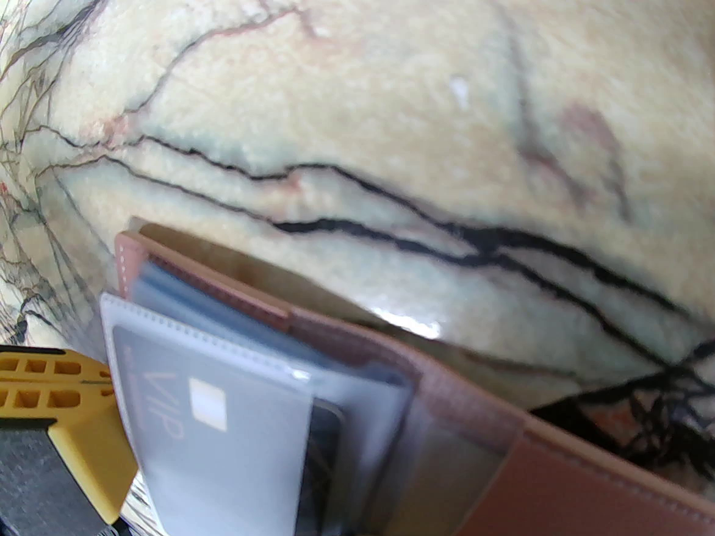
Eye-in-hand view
For the part of the card holder near 610,507 to be kept by the crop, which half of the frame should be trimmed off, left or right?
A: left B: right
-> A
In a mirrored, selfie-style preview of this shot, which way from the dark card near 321,452 is the grey card near 201,439: left or right?
A: left B: right
-> B
Sweeping your eyes across the image from right to left, which do you reach first, the dark card near 321,452 or the grey card near 201,439?
A: the dark card B: the grey card
-> A
